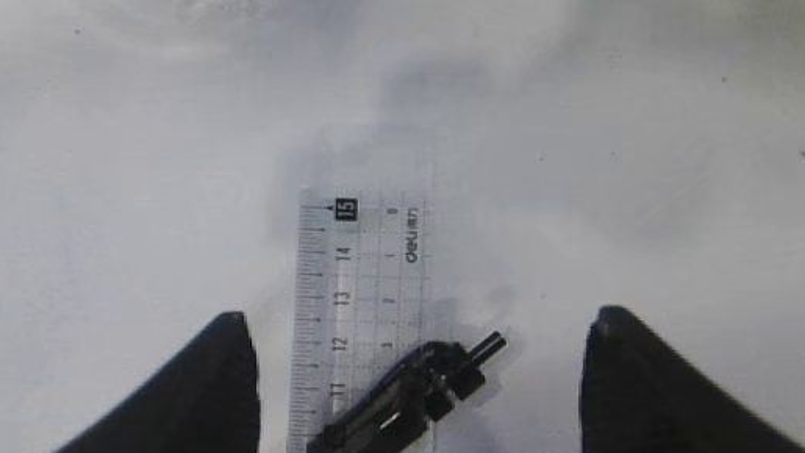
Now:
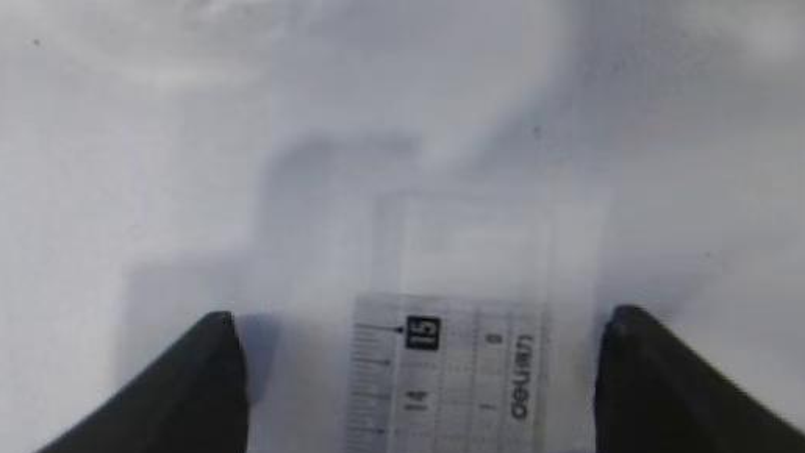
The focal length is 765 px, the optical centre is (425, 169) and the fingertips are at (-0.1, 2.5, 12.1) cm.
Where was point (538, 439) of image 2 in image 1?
[424, 275]
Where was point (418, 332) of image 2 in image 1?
[343, 209]
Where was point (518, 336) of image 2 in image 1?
[408, 208]
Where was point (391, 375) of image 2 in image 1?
[326, 238]
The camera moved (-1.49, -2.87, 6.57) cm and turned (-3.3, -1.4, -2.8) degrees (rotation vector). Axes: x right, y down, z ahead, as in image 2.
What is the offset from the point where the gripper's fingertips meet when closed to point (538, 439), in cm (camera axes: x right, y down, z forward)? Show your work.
Same point in image 1: (424, 275)
Lens distortion: small
Corrected for the turn = (424, 275) rotated by (3.3, 1.4, 2.8) degrees = (439, 231)
Disparity in y = 231 - 439 = -208 px
Pixels from centre = 231 - 169 = 62 px
Depth = (focal length * move down - pixels from centre * move ahead) / disparity = (765 * (-2.87) - 62 * 6.57) / (-208) = (-2195.55 - 407.34) / (-208) = -2602.89 / (-208) = 12.5 cm
Right of the camera = (x - centre x) * depth / focal length = (538 - 425) * 12.5 / 765 = 1.8 cm
Down from the camera = (y - centre y) * depth / focal length = (439 - 169) * 12.5 / 765 = 4.4 cm
From the fingertips = (right, down, depth) - fingertips = (1.8, 4.4, 12.5) - (-0.1, 2.5, 12.1) = (1.9, 1.9, 0.4) cm
If I closed now, would that point be between the fingertips? no
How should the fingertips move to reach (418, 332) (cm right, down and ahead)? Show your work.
Same point in image 1: (343, 209)
Lens distortion: small
Corrected for the turn = (343, 209) rotated by (3.3, 1.4, 2.8) degrees = (361, 161)
Disparity in y = 161 - 332 = -171 px
Pixels from centre = 161 - 169 = -8 px
Depth = (focal length * move down - pixels from centre * move ahead) / disparity = (765 * (-2.87) - (-8) * 6.57) / (-171) = (-2195.55 - (-52.56)) / (-171) = -2142.99 / (-171) = 12.5 cm
Right of the camera = (x - centre x) * depth / focal length = (418 - 425) * 12.5 / 765 = -0.1 cm
Down from the camera = (y - centre y) * depth / focal length = (332 - 169) * 12.5 / 765 = 2.7 cm
From the fingertips = (right, down, depth) - fingertips = (-0.1, 2.7, 12.5) - (-0.1, 2.5, 12.1) = (0.0, 0.2, 0.4) cm
If I closed now, would that point be between the fingertips? yes
